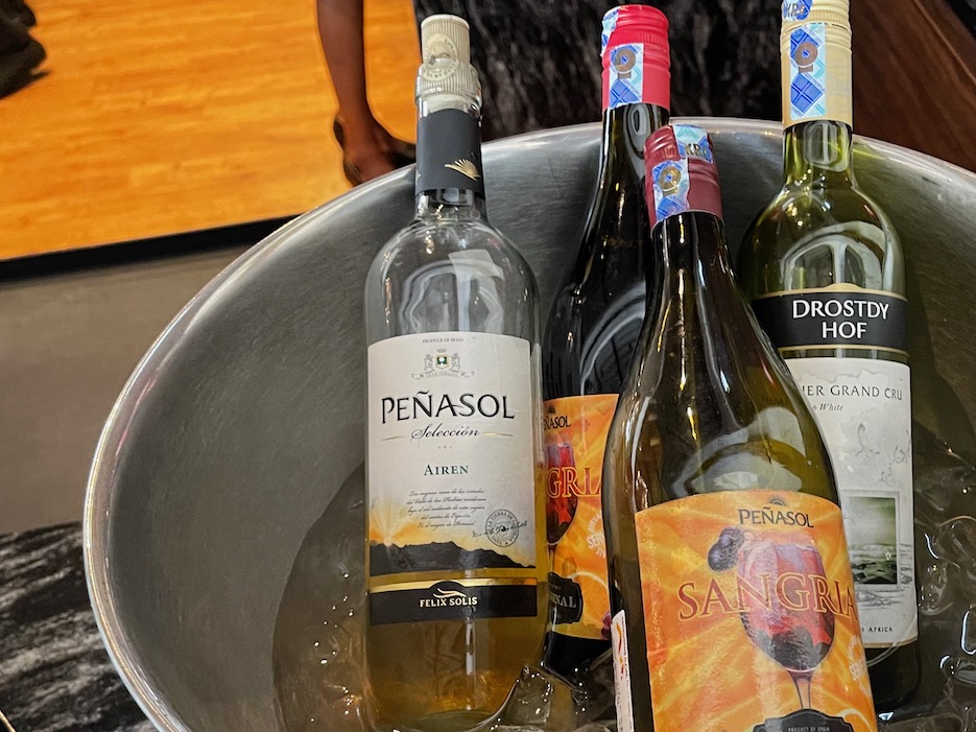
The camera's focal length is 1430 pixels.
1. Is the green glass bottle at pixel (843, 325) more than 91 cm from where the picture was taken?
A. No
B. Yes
A. No
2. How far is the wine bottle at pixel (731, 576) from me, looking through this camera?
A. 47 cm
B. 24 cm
A. 47 cm
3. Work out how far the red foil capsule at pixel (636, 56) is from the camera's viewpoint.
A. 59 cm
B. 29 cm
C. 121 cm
A. 59 cm
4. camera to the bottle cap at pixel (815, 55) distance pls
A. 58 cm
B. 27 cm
A. 58 cm
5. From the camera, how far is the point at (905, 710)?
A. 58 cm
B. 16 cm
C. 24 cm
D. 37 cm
A. 58 cm
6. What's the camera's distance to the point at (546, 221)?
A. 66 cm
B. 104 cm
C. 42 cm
A. 66 cm
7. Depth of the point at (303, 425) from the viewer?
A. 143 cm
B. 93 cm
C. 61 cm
C. 61 cm
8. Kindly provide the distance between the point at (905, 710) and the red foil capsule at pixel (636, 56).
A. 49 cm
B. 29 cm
B. 29 cm
